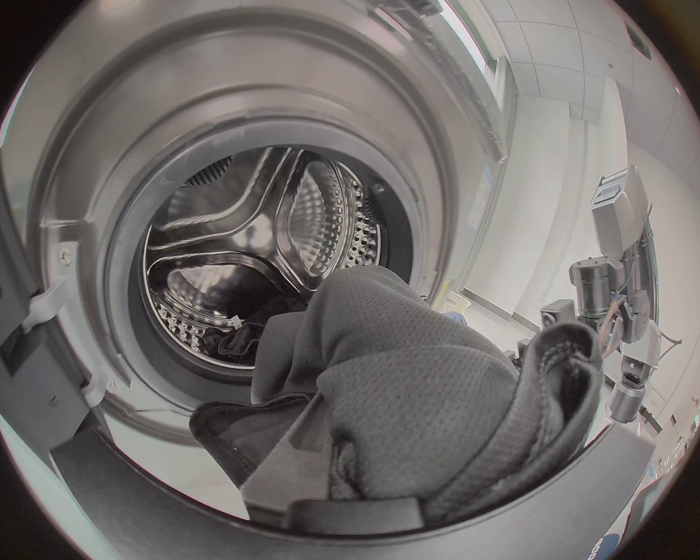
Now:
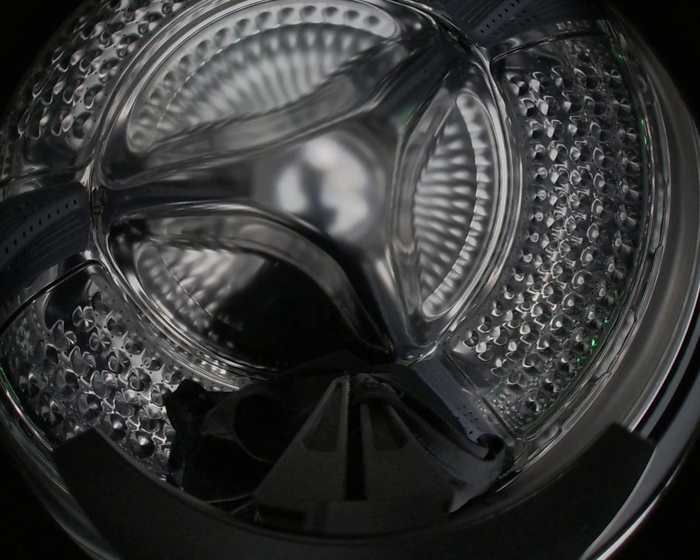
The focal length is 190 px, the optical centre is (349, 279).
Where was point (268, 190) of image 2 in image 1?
[228, 242]
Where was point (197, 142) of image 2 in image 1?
[195, 228]
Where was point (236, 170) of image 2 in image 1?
[215, 237]
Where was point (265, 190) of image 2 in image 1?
[227, 242]
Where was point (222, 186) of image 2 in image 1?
[210, 243]
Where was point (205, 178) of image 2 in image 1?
[202, 241]
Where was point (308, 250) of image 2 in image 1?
[246, 259]
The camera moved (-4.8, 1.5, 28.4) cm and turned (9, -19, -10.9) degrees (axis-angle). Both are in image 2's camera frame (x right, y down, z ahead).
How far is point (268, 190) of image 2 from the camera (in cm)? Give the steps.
Same point in image 1: (228, 242)
Lens distortion: too large to triangulate
Estimated depth ≈ 12.1 cm
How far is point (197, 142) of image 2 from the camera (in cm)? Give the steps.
Same point in image 1: (195, 228)
Lens distortion: too large to triangulate
Estimated depth ≈ 9.6 cm
